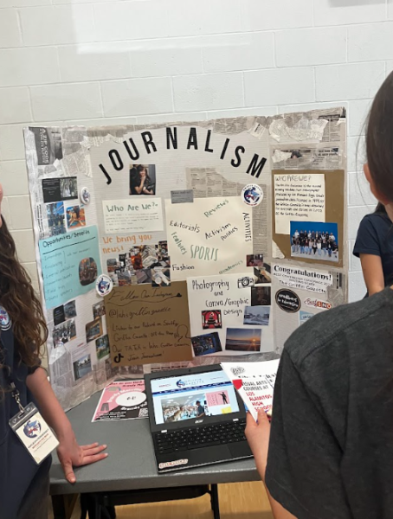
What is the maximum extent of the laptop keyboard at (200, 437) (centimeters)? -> 24.1
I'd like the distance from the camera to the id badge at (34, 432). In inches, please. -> 65.7
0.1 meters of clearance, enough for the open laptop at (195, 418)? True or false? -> False.
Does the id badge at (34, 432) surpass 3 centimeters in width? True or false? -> True.
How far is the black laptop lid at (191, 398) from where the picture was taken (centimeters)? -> 197.6
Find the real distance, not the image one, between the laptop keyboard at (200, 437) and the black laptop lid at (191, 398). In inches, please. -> 5.9
